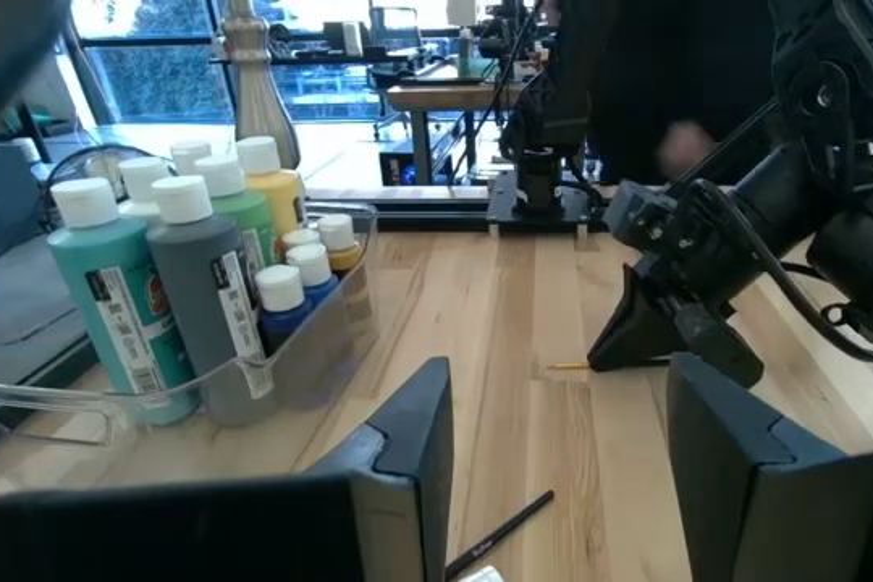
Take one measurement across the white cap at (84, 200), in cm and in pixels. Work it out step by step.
Physical span ≈ 2.7 cm
Edges: (79, 179), (90, 225)
Span in the image = √((90 − 79)² + (225 − 179)²) = 47 px
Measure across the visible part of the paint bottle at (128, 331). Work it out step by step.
Physical span ≈ 16.5 cm
Edges: (79, 180), (158, 424)
Span in the image = √((158 − 79)² + (424 − 180)²) = 256 px
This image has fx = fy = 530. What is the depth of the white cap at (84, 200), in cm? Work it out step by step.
Depth = focal length × physical span ÷ span in the image = 530 × 2.7 ÷ 47 = 30.4 cm
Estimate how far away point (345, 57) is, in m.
3.38
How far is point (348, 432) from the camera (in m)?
0.35
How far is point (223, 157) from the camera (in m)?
0.35
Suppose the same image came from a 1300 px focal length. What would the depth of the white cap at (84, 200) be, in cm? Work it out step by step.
Depth = focal length × physical span ÷ span in the image = 1300 × 2.7 ÷ 47 = 74.7 cm
